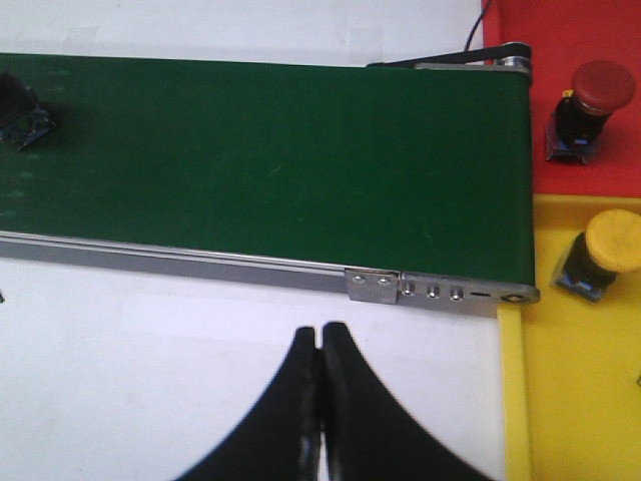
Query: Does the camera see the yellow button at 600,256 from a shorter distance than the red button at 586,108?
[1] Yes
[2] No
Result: [1] Yes
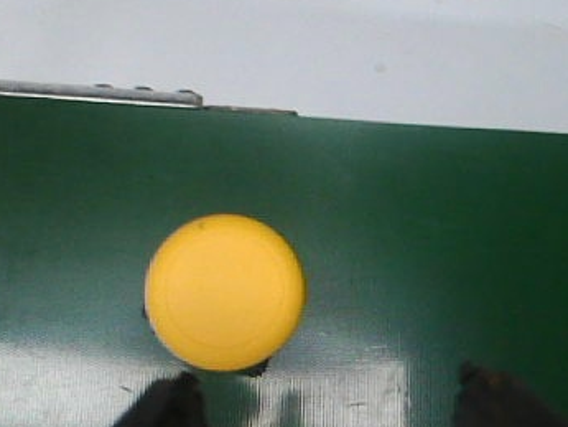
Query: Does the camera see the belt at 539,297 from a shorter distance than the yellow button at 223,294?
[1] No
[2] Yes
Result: [1] No
